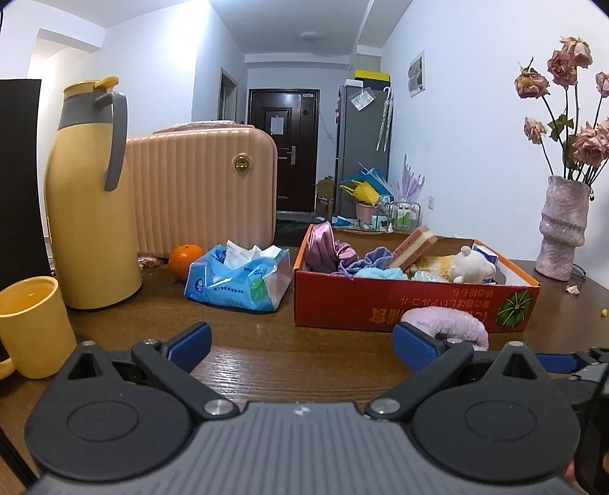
Question: how about the yellow thermos at column 91, row 198, is it farther than 7.2 inches from the camera
Answer: yep

Question: I'd like to know which is nearer the camera: the pink suitcase at column 202, row 190 or the blue tissue pack at column 236, row 282.
Answer: blue tissue pack

Question: Does the gap between the lens and the red cardboard box at column 400, row 305 exceed 20 inches?
Answer: nope

Question: How far apart, point to point, are the white plush toy at column 470, row 265 and the purple satin cloth at column 324, row 249? Use inches. Leave out the unit.
Answer: 7.7

Question: Report the depth value at the fluffy lilac headband at column 453, row 324. Use inches. Leave out the unit.
Answer: 9.6

Question: Find the real distance, not the image one, between the pale blue cloth at column 381, row 272 and the red cardboard box at column 400, row 305. Use inches. Leave out the unit.
Answer: 1.7

Question: How far is the blue tissue pack at column 236, row 282 away from the fluffy lilac headband at column 453, row 324? Use inches. Leave out the unit.
Answer: 10.0

